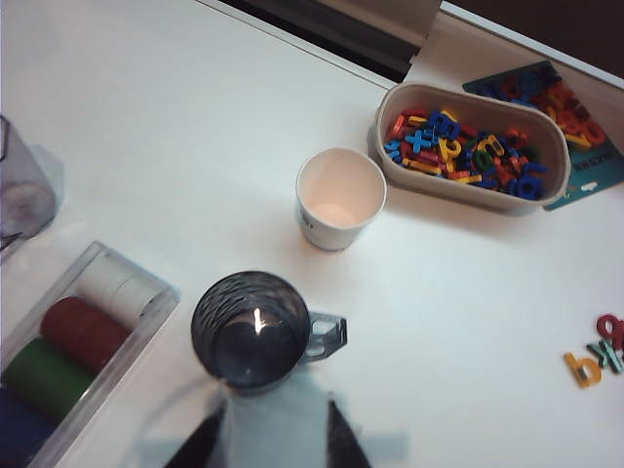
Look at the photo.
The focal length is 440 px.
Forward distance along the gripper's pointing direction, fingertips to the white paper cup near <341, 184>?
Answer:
303 millimeters
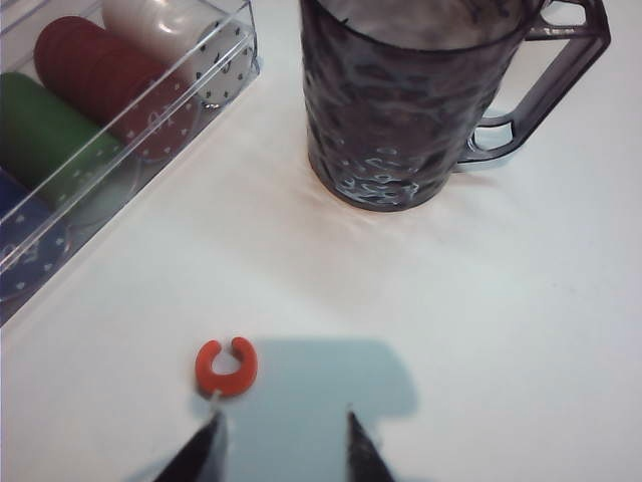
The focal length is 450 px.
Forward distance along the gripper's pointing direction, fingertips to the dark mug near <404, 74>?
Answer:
75 millimeters
